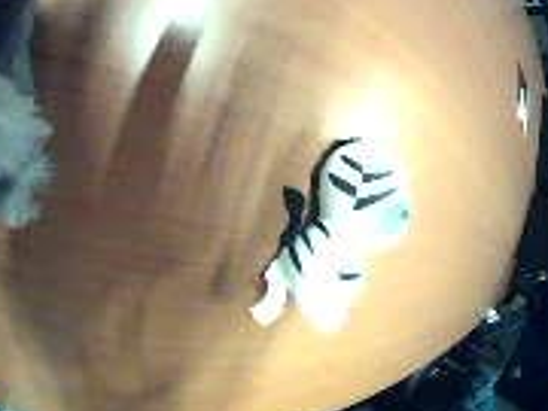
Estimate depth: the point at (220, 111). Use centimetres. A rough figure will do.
11 centimetres

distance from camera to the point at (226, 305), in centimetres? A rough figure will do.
14 centimetres

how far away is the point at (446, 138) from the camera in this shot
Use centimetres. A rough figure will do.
20 centimetres

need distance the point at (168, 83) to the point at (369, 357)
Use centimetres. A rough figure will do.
34 centimetres

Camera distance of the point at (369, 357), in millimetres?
245 millimetres

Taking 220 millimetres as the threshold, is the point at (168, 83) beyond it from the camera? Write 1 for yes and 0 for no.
0

